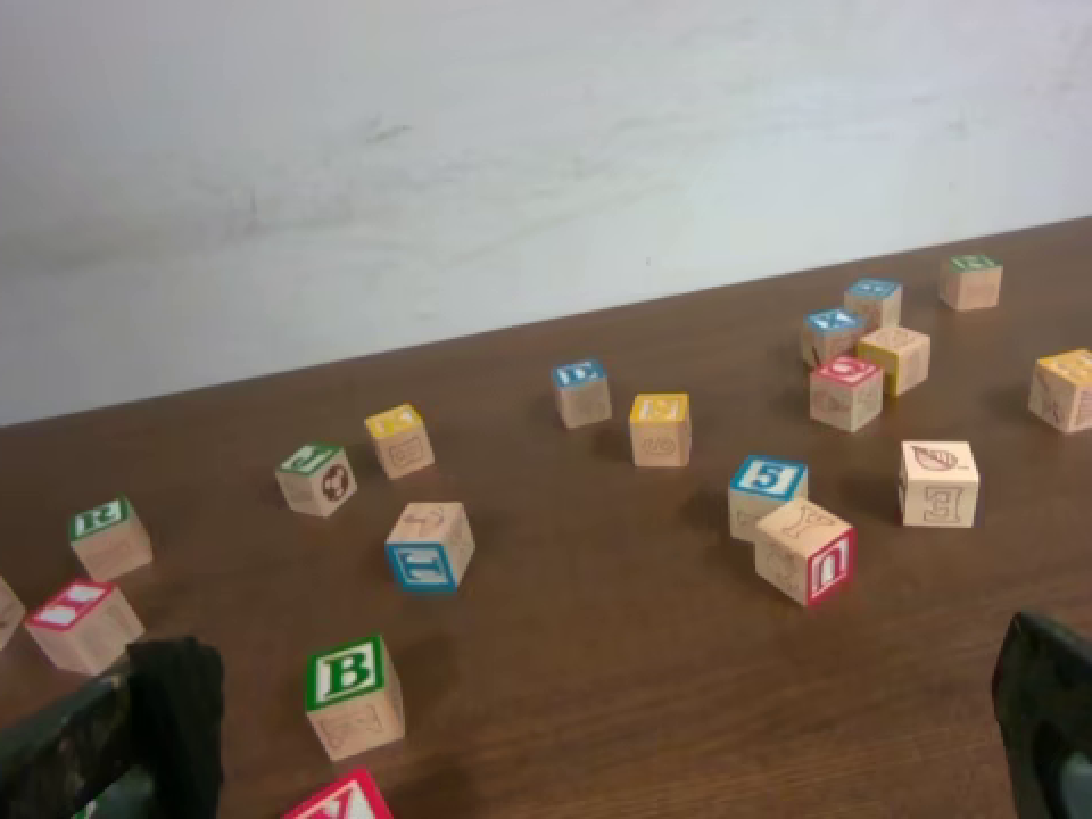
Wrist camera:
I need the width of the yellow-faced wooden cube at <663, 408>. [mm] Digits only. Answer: 33
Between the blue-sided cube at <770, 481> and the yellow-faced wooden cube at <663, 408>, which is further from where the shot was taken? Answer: yellow-faced wooden cube
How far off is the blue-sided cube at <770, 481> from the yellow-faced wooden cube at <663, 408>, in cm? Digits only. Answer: 9
